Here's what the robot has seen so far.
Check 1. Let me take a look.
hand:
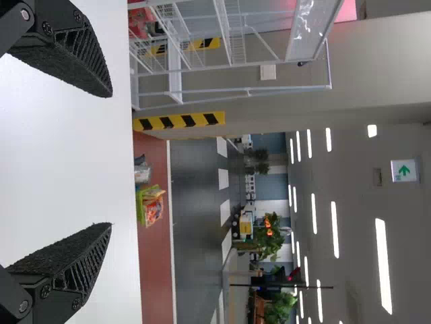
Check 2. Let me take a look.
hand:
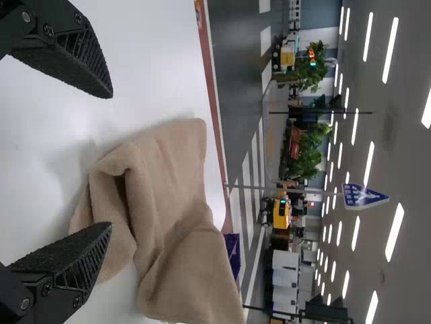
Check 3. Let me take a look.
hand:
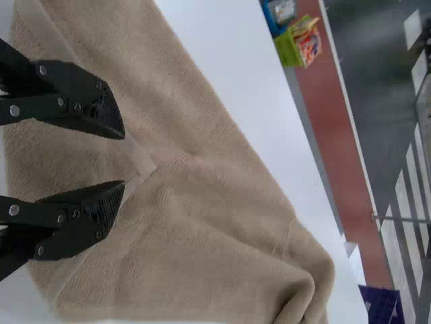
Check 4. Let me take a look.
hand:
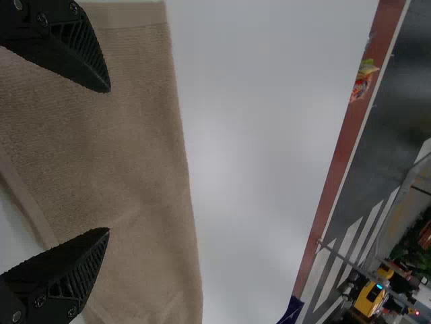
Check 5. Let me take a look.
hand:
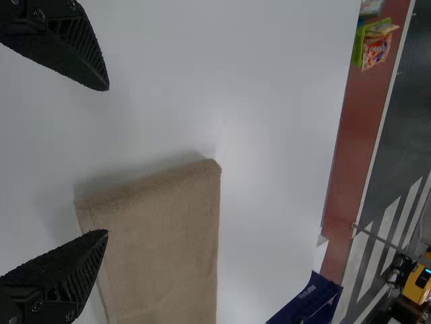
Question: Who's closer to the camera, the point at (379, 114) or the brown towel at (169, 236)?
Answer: the brown towel at (169, 236)

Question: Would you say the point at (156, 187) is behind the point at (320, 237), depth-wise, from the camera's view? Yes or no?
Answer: no

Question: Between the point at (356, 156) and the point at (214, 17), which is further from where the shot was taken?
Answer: the point at (356, 156)

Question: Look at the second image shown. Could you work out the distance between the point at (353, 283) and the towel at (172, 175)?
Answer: about 9.00 metres

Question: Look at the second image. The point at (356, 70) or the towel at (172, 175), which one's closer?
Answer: the towel at (172, 175)

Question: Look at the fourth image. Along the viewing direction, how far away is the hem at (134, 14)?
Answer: about 0.22 metres

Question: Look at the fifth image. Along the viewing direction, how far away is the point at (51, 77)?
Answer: about 0.23 metres

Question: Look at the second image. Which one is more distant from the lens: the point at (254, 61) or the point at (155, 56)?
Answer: the point at (254, 61)

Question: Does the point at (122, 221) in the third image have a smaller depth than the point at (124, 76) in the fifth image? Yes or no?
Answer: yes

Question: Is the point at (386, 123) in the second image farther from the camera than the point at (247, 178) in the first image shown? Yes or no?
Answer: no

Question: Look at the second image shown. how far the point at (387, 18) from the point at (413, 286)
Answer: about 5.39 metres

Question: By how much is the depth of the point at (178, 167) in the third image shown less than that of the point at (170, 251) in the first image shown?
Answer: 2.75 metres

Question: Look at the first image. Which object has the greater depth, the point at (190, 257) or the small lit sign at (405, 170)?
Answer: the point at (190, 257)

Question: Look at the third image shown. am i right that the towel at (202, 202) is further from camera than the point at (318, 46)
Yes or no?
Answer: no

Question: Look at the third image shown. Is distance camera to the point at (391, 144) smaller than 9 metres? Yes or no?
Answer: yes

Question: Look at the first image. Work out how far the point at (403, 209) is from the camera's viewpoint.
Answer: about 3.10 metres

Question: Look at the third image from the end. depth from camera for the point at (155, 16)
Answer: about 0.25 metres

